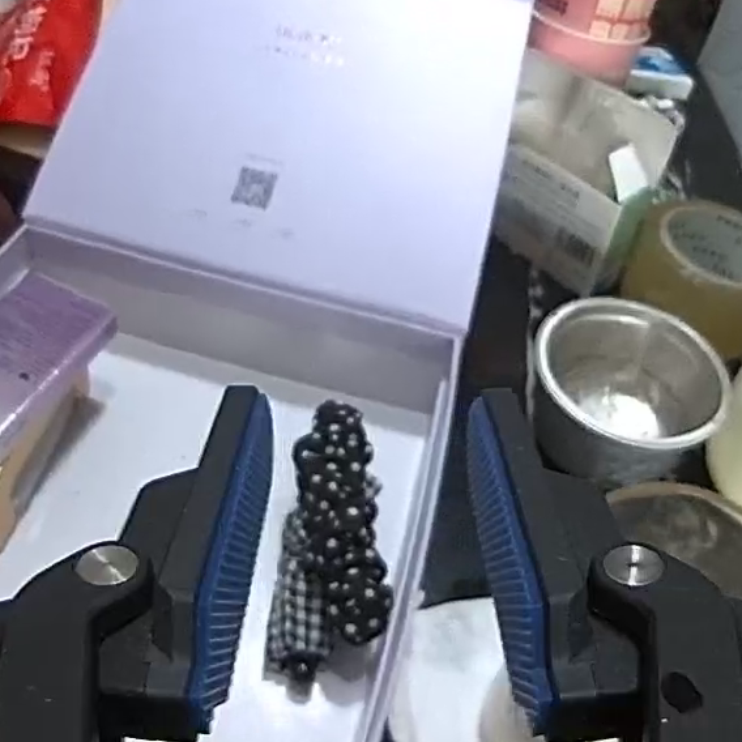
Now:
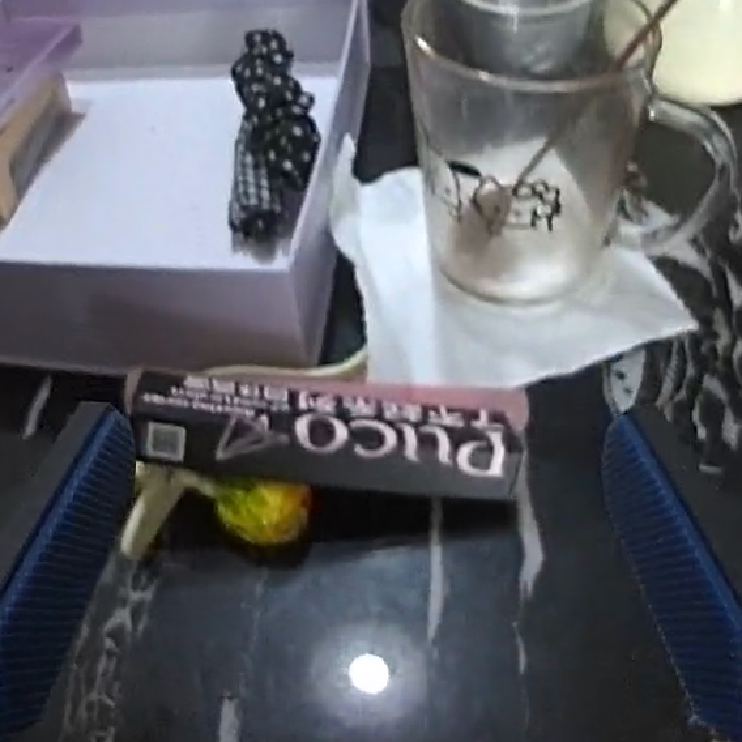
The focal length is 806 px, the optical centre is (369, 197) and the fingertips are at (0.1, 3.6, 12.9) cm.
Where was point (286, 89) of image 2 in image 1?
[358, 517]
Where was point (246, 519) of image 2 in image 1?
out of view
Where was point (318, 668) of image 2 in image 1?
out of view
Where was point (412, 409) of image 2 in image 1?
out of view
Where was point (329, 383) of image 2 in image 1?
out of view
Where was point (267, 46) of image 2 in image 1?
[343, 444]
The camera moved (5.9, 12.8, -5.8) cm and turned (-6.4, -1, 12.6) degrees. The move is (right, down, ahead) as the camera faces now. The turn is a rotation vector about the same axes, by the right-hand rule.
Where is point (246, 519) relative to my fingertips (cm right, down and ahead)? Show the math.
Same point in image 1: out of view, so can't triangulate
Depth: about 22.3 cm
Right of the camera: about -3.7 cm
Down from the camera: about 9.5 cm
From the fingertips = (right, down, depth) - fingertips = (-3.7, 9.5, 22.3) - (0.1, 3.6, 12.9) = (-3.8, 5.9, 9.4) cm
Between the fingers? no
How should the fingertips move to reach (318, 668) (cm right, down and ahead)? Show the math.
Same point in image 1: out of view, so can't triangulate
Depth: about 20.4 cm
Right of the camera: about -1.5 cm
Down from the camera: about 13.6 cm
From the fingertips = (right, down, depth) - fingertips = (-1.5, 13.6, 20.4) - (0.1, 3.6, 12.9) = (-1.6, 10.0, 7.5) cm
Between the fingers? no
